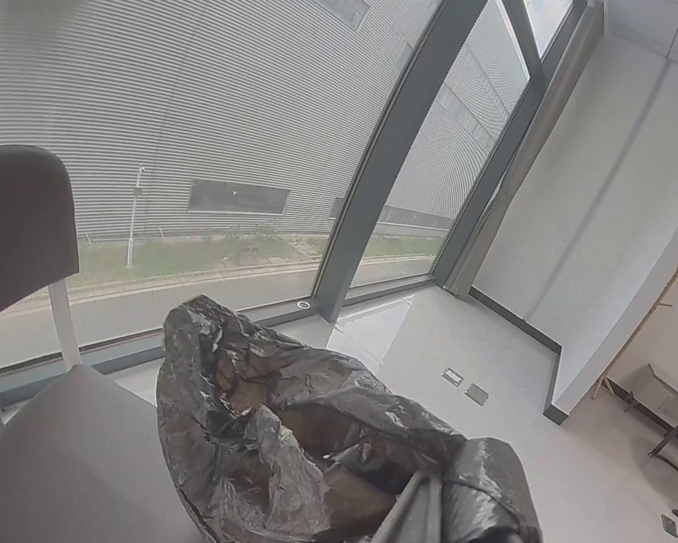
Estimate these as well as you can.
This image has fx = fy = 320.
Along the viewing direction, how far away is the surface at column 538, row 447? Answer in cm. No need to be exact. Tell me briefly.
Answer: The camera is separated from the surface at column 538, row 447 by 124 centimeters.
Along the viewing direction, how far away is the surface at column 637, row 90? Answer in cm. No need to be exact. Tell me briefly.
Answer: The camera is separated from the surface at column 637, row 90 by 174 centimeters.
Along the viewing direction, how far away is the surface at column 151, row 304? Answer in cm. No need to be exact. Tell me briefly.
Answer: The camera is separated from the surface at column 151, row 304 by 113 centimeters.
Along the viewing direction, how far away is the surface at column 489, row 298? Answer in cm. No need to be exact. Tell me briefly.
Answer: The camera is separated from the surface at column 489, row 298 by 280 centimeters.
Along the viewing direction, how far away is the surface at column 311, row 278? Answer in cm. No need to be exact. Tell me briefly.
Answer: The camera is separated from the surface at column 311, row 278 by 173 centimeters.
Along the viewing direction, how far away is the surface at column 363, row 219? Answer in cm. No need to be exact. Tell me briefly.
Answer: The camera is separated from the surface at column 363, row 219 by 152 centimeters.
